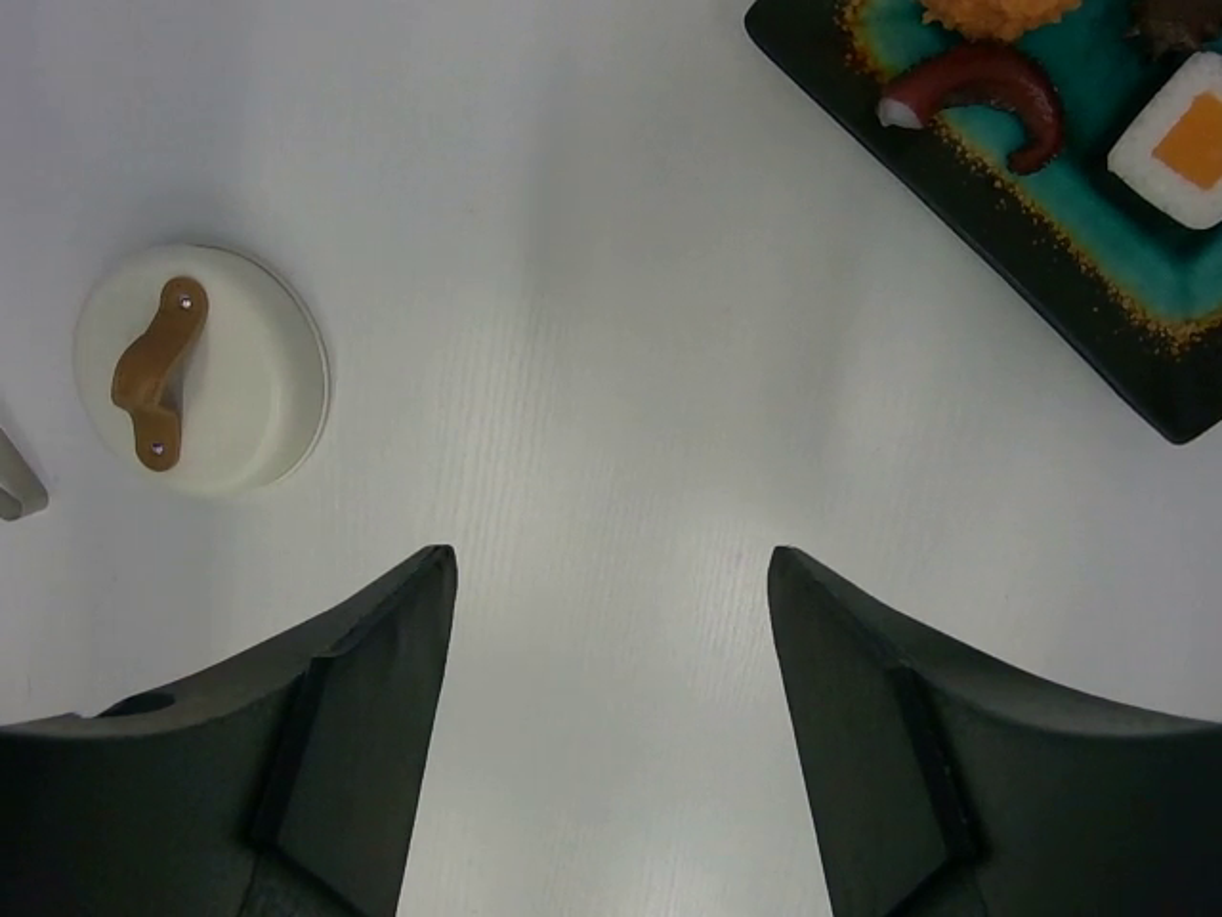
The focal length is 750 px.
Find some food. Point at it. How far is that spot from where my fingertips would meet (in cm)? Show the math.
Where the fingertips would meet: at (609, 564), depth ≈ 14.9 cm
Food: at (995, 75), depth ≈ 22.9 cm
Ahead = object depth - fingertip depth = 22.9 - 14.9 = 8.0 cm
Right of the fingertips ≈ 11.9 cm
Down from the fingertips ≈ -14.1 cm
Straight-line distance = √(ahead² + right² + down²) = √(8.0² + 11.9² + (-14.1)²) = 20.1 cm
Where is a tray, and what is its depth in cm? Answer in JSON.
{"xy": [1127, 281], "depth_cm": 24.7}
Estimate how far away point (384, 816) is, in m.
0.11
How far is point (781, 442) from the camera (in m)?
0.29
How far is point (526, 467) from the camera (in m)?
0.31
